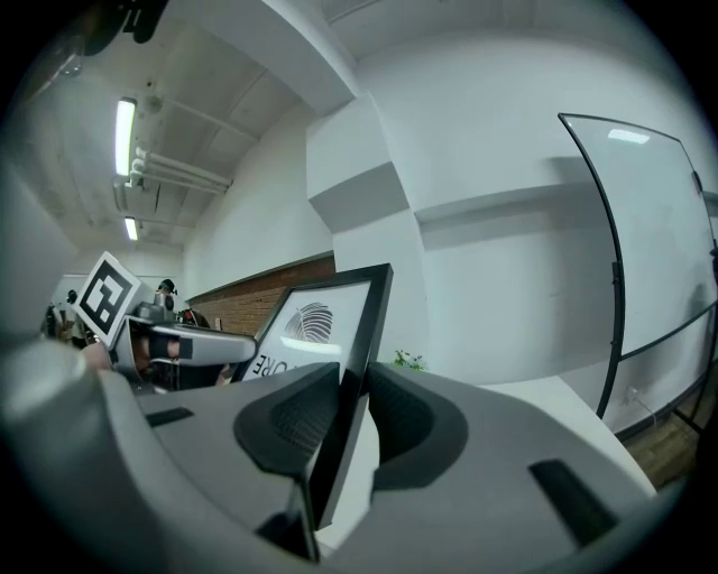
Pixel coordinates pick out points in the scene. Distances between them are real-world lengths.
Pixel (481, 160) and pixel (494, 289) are 55.3 centimeters apart.
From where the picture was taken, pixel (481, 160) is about 51.6 centimeters away.
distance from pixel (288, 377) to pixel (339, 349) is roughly 5.2 centimeters
